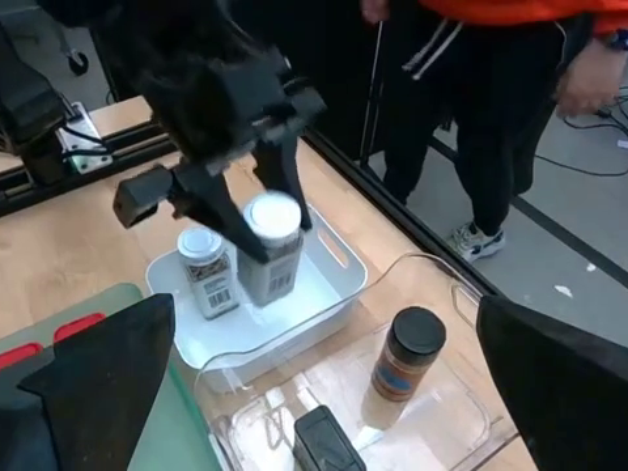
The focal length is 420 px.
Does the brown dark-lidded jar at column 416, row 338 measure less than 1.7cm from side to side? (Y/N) N
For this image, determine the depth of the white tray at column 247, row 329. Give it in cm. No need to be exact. 47cm, roughly.
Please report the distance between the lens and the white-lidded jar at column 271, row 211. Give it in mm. That's 325mm.
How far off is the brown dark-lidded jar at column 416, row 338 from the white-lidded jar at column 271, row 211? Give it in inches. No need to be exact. Approximately 6in.
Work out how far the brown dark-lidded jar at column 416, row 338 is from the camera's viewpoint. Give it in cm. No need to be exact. Around 35cm.
